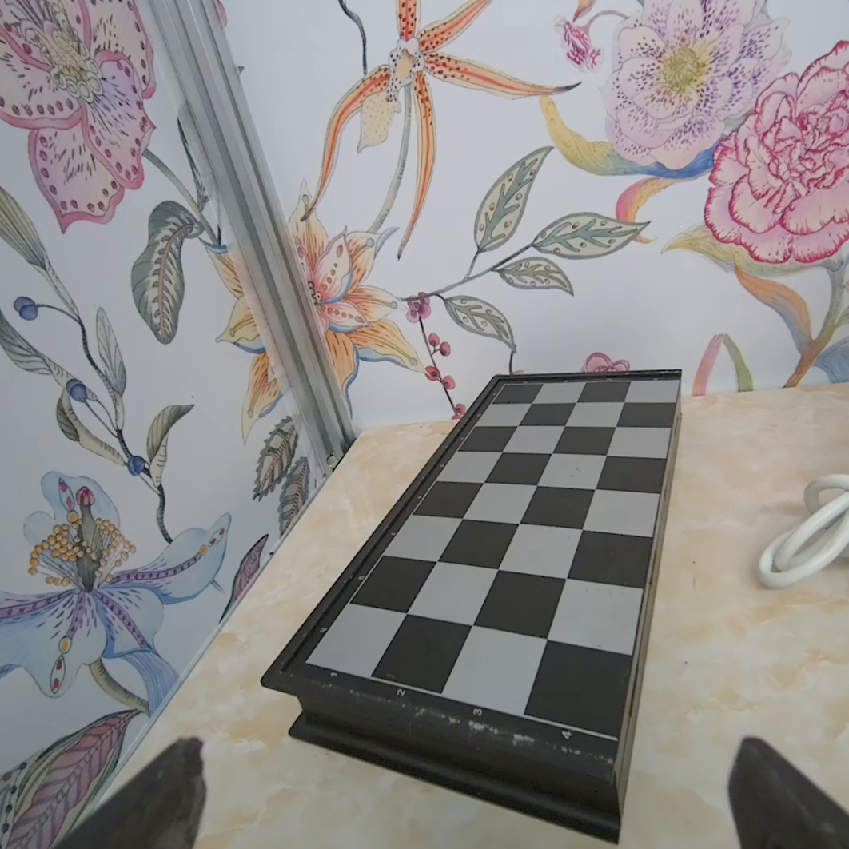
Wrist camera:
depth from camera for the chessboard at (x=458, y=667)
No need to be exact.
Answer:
0.23m
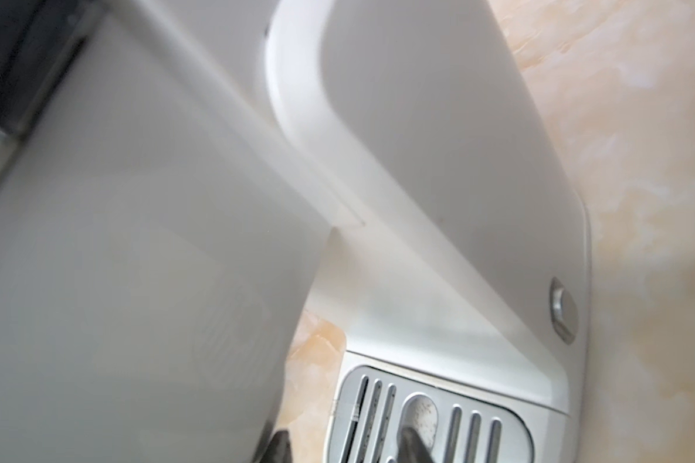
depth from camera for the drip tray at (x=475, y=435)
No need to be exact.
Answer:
0.17m
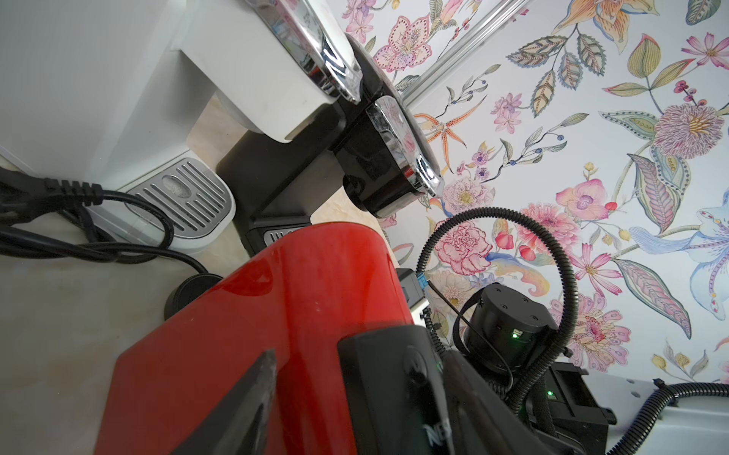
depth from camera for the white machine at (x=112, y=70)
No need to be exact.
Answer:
0.15m
